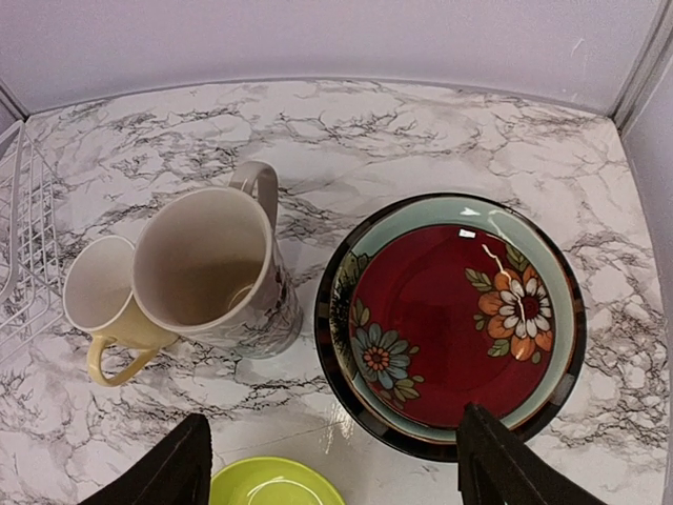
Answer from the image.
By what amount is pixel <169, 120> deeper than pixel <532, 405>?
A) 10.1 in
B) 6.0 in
A
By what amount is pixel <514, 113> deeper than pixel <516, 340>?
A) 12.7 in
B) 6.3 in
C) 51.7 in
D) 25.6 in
B
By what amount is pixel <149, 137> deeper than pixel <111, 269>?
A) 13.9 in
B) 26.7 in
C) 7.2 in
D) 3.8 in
C
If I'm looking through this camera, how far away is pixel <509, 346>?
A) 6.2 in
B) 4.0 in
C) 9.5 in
C
